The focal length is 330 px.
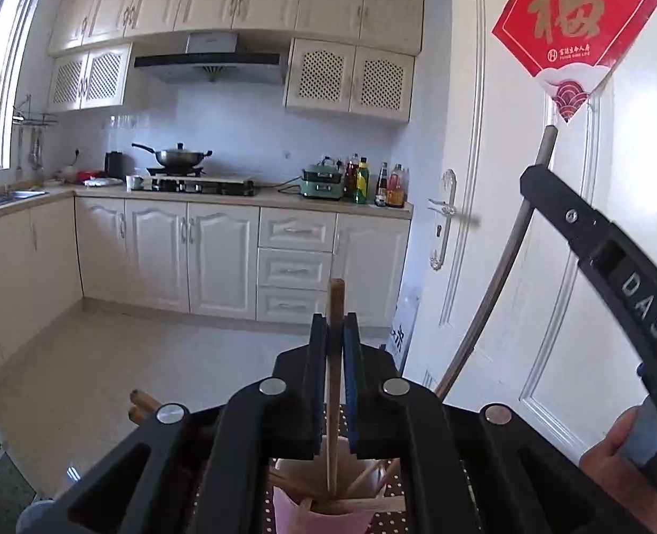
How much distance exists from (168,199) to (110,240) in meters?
0.46

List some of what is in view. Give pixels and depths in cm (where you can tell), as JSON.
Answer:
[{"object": "red paper sign", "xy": [577, 18]}, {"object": "white door", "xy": [640, 178]}, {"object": "pink cup", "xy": [324, 525]}, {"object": "wooden chopstick", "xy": [334, 381], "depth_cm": 11.9}]

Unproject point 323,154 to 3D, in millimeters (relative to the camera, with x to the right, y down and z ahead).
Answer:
(-35, -710, 2000)

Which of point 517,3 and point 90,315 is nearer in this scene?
point 517,3

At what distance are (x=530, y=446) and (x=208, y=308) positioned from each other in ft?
6.14

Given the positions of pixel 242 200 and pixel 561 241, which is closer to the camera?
pixel 561 241

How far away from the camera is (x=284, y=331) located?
1838 millimetres

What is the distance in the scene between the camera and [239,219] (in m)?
1.62

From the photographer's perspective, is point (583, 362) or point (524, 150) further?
point (524, 150)

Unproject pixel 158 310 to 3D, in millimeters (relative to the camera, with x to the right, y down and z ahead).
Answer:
(-997, 270, 1749)

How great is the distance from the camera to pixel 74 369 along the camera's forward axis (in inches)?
45.04

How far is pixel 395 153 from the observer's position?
6.415ft

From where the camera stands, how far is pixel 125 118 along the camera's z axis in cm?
178.0

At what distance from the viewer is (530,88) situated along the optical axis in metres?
0.44

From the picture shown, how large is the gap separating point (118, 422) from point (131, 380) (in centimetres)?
26.9

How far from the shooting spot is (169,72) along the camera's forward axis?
152.5 cm

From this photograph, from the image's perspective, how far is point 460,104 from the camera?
0.65 meters

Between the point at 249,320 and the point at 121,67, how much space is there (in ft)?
5.79
